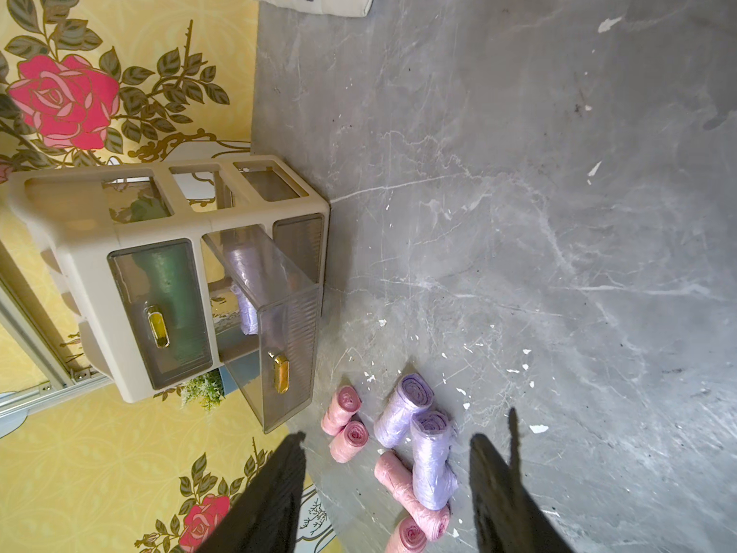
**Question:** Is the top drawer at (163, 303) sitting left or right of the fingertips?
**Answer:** Left

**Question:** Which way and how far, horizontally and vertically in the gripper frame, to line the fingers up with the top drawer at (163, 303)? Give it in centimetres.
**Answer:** 22.8 cm to the left, 9.4 cm down

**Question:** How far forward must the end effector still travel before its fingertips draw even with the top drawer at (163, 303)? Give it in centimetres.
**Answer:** Roughly 22.2 cm

